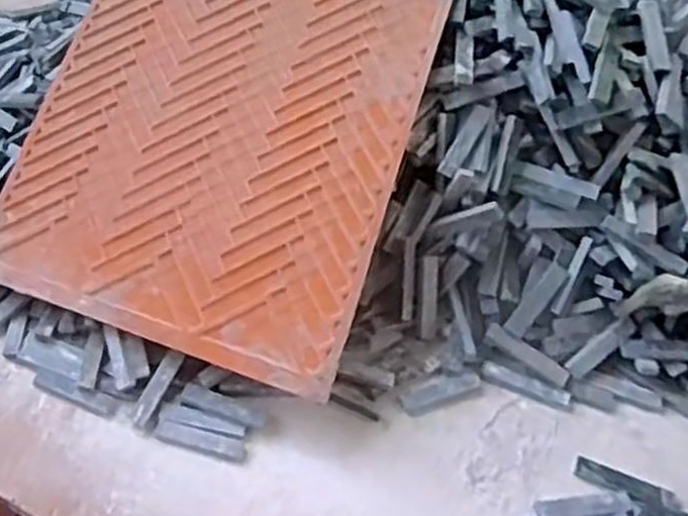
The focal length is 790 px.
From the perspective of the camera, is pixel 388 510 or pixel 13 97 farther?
pixel 13 97

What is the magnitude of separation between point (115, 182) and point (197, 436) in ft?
0.701

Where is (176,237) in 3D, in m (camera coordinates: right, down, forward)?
(-0.135, -0.016, 0.627)

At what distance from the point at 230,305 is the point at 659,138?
1.211 ft

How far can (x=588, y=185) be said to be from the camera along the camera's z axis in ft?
2.181

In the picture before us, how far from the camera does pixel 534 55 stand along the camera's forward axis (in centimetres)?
65.2

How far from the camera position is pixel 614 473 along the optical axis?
62.1 cm

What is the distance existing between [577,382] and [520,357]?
0.143 ft

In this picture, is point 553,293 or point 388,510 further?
point 553,293

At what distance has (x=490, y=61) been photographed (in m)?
0.654

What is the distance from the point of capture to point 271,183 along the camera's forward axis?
635mm

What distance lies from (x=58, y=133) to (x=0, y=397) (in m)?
0.220

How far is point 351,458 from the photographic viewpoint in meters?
0.607

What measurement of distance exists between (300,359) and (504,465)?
161 mm

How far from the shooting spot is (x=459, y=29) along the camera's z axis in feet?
2.172

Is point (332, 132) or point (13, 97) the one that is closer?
point (332, 132)

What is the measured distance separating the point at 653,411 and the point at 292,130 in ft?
1.130

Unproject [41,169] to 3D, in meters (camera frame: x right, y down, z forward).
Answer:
(-0.258, -0.075, 0.646)

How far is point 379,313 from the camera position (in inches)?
26.55

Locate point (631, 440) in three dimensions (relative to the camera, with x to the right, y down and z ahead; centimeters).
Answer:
(20.4, 12.8, 64.5)

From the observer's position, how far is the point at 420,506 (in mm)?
590
